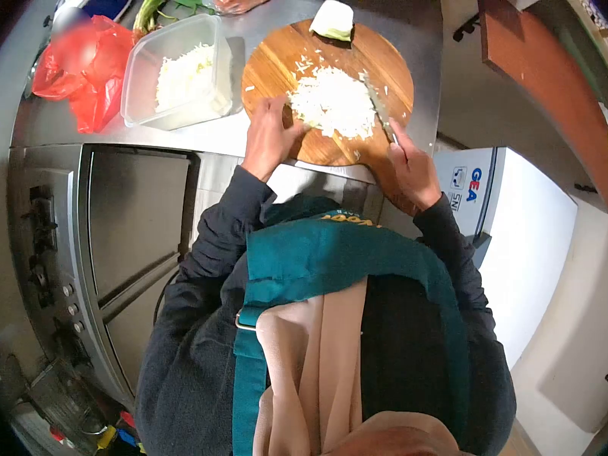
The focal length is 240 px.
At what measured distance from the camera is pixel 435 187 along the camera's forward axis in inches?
11.66

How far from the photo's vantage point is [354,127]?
0.369 m

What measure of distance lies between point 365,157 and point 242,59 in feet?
1.040

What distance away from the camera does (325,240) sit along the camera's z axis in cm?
23.7

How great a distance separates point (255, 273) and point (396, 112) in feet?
1.197

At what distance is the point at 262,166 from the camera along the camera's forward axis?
0.300 metres

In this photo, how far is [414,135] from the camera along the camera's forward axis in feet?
1.299

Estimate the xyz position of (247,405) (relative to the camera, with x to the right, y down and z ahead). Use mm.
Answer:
(-40, 123, 125)

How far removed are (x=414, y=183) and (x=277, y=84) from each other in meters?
0.284

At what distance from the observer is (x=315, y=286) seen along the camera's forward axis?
0.195 meters

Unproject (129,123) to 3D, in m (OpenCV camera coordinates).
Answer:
(-0.304, -0.179, 0.290)

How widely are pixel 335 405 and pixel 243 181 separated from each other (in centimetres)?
28.1

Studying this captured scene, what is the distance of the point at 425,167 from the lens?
11.45 inches

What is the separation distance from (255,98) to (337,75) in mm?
152

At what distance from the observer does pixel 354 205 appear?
1.228 m

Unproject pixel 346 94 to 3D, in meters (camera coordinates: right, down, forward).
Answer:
(0.073, -0.233, 0.357)

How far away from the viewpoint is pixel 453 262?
0.296 metres
